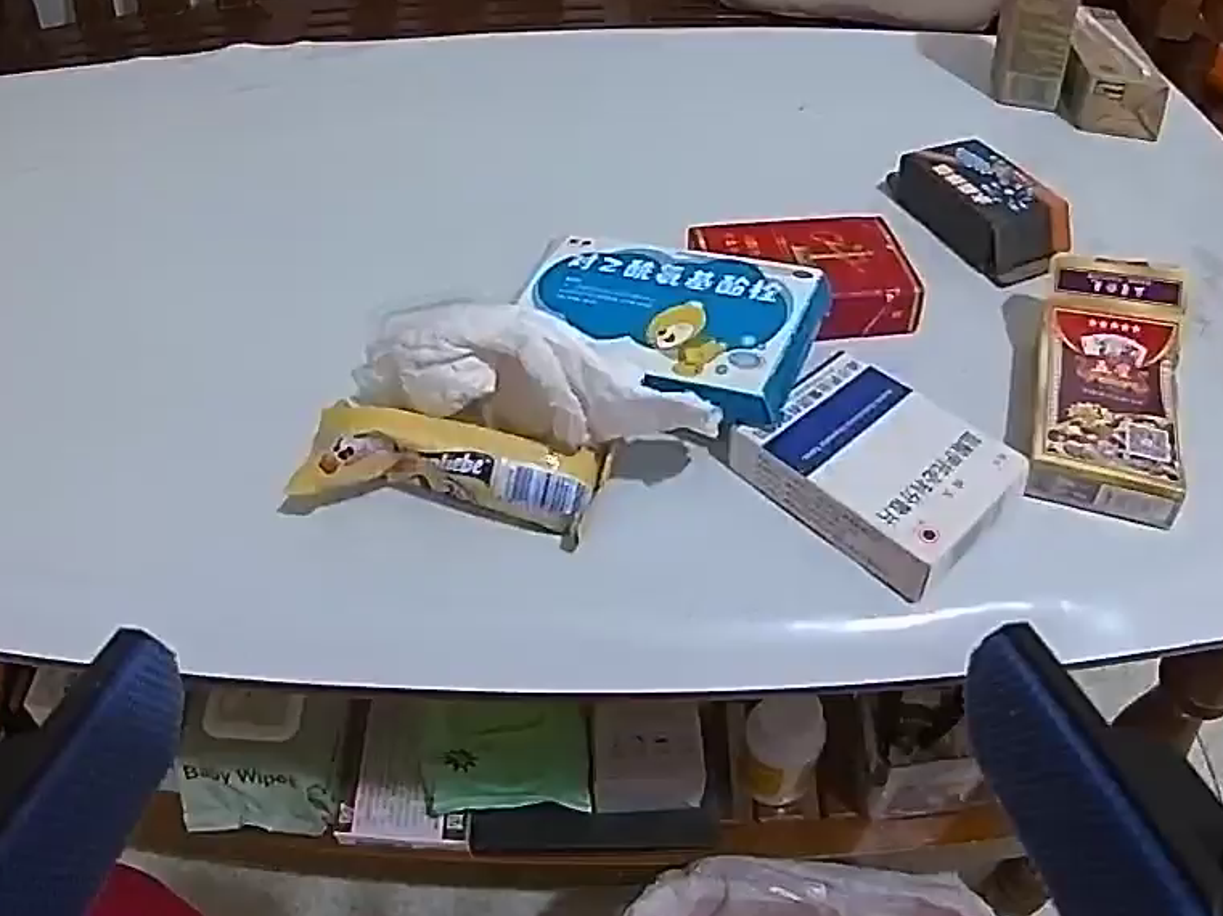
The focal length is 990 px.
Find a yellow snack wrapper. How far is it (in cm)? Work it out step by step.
Location: (466, 463)
Endpoints: (310, 448), (594, 493)
Span in the image = √((594 - 310)² + (493 - 448)²) = 288 px
Real span ≈ 9.4 cm
Depth = focal length × real span / span in the image = 990 × 9.4 / 288 = 32.3 cm
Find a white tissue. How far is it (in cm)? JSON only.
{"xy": [547, 383], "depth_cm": 28.6}
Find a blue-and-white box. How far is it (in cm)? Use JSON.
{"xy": [868, 463], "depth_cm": 30.3}
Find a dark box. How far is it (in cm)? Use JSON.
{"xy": [984, 209], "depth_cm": 40.5}
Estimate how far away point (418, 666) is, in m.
0.284
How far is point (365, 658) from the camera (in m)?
0.286
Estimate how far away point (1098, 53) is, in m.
0.507
